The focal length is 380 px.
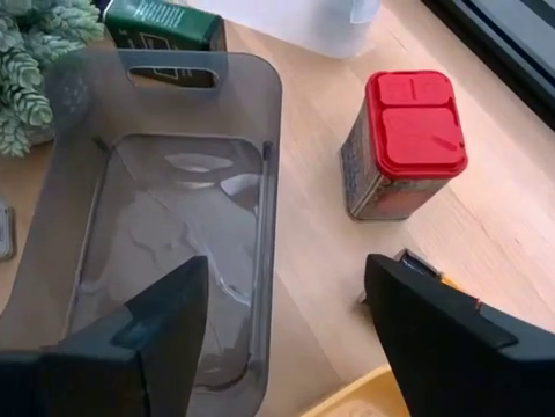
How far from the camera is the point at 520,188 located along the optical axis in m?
0.291

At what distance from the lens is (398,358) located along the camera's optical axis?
0.090m

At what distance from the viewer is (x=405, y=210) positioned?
0.842 feet

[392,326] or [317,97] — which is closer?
[392,326]

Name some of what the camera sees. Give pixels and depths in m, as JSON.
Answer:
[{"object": "grey tray", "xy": [176, 232], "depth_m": 0.264}, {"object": "red tin", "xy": [405, 144], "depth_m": 0.204}]

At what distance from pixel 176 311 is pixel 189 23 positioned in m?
0.242

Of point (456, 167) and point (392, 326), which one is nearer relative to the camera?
point (392, 326)

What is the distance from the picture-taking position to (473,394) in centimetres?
6.5

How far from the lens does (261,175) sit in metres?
0.282

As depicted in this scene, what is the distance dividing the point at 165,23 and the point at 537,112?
0.296 m

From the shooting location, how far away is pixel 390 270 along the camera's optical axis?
0.093 metres

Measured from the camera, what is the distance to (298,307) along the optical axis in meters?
0.252

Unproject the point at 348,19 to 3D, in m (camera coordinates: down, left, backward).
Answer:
(-0.142, -0.053, -0.285)

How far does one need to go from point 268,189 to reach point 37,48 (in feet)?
0.560

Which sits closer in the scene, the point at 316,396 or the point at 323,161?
the point at 316,396

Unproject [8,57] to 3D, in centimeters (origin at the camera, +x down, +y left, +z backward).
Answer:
(-8.4, 14.9, -19.6)

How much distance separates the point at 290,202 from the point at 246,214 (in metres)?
0.034

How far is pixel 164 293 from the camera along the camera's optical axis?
7.6 centimetres
